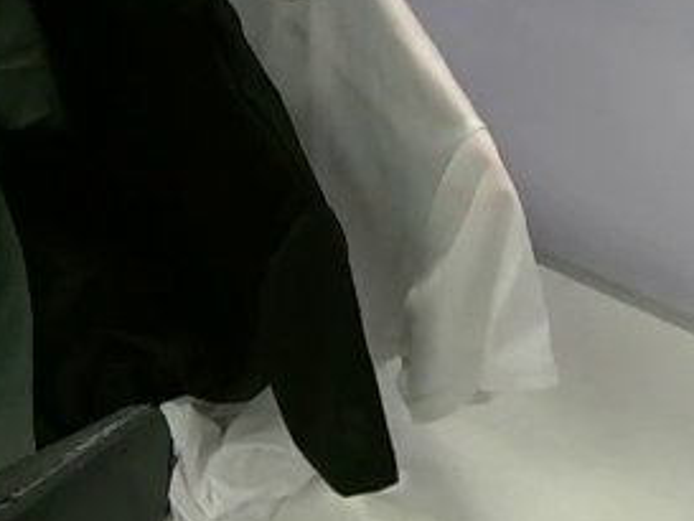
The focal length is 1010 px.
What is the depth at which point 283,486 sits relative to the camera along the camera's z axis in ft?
2.07

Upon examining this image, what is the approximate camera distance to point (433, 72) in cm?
47.8

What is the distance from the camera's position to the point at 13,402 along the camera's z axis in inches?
25.28

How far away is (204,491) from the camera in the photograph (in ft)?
2.06

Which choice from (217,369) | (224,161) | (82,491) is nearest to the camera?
(82,491)

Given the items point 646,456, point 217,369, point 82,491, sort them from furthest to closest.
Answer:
point 646,456, point 217,369, point 82,491

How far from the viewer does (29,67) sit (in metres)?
0.67

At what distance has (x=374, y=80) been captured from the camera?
1.707 feet

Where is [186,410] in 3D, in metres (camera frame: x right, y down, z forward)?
(-0.099, 0.094, 0.641)

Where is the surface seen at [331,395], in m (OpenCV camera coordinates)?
(-0.006, 0.067, 0.497)

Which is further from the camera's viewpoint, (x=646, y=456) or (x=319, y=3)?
(x=646, y=456)

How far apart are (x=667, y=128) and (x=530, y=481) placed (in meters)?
0.28

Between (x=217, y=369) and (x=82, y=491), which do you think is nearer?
(x=82, y=491)

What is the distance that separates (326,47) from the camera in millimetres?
552

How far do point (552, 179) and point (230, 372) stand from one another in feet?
1.07

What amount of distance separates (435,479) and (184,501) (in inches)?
6.41

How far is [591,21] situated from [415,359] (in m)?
0.31

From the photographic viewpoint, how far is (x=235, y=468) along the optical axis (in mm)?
627

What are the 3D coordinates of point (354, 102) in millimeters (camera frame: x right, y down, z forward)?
(5, -84, 544)

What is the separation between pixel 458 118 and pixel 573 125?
317 mm

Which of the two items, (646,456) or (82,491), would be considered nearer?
(82,491)

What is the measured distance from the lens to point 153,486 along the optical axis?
14.9 centimetres

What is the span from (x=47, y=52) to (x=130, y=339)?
0.19 m
